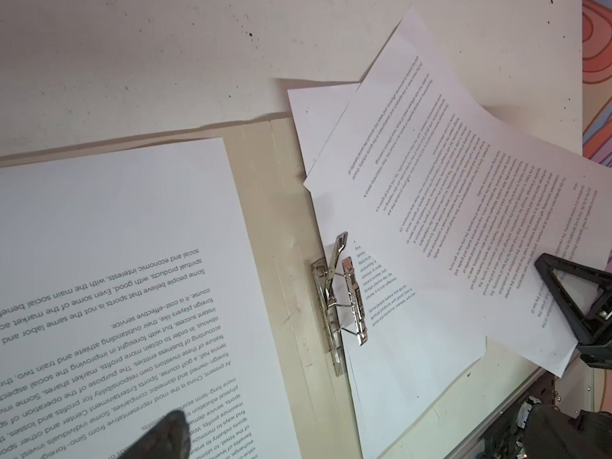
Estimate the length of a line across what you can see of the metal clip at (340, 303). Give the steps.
Actual size ≈ 3.9 cm
Edges: (320, 308), (362, 299)
Size in the image = sqrt((362 - 320)^2 + (308 - 299)^2) = 43 px
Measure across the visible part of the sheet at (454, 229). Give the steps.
Actual size ≈ 22.0 cm
Edges: (410, 285), (530, 136)
Size in the image = sqrt((530 - 410)^2 + (285 - 136)^2) = 191 px
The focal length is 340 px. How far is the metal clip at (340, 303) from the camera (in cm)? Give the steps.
Depth = focal length * actual size / size in the image = 340 * 3.9 / 43 = 30.8 cm
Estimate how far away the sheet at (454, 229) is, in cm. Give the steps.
Depth = focal length * actual size / size in the image = 340 * 22.0 / 191 = 39.2 cm
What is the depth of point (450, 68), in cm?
36.6
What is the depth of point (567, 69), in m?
0.551
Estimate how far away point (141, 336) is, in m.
0.205
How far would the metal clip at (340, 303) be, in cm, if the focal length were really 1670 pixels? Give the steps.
Depth = focal length * actual size / size in the image = 1670 * 3.9 / 43 = 151.5 cm
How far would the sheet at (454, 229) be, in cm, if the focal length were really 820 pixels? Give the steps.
Depth = focal length * actual size / size in the image = 820 * 22.0 / 191 = 94.5 cm
